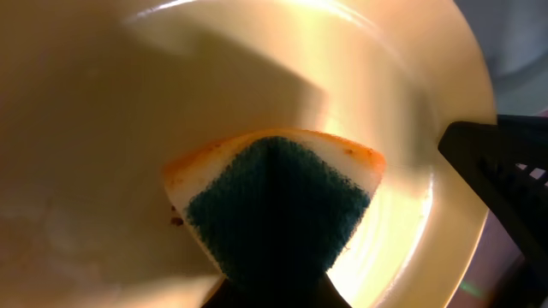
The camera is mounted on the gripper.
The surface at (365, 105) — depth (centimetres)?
9.9
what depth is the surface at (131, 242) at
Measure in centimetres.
8.5
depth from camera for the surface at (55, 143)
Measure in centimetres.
6.5
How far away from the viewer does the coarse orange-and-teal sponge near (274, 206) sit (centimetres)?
6.1
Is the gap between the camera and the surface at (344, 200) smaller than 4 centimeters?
no
